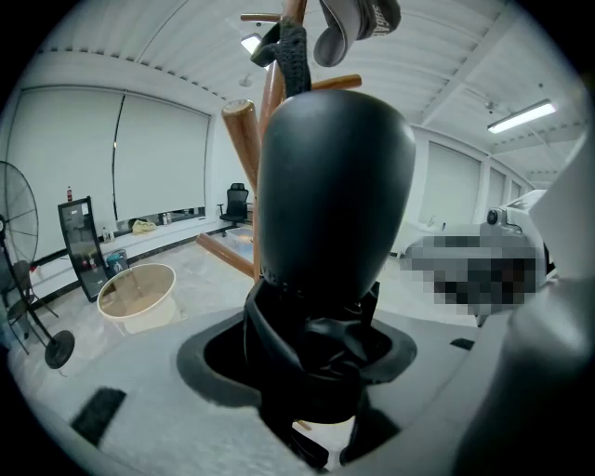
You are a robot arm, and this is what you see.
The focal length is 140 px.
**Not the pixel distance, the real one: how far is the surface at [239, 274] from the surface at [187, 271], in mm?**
717 mm

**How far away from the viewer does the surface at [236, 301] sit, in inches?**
That's 49.3 in.

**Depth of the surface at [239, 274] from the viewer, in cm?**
Estimated at 168.4 cm.

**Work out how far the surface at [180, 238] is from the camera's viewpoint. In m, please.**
Depth: 2.166 m.

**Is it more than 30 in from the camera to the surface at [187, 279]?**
Yes

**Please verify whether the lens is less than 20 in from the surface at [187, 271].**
No

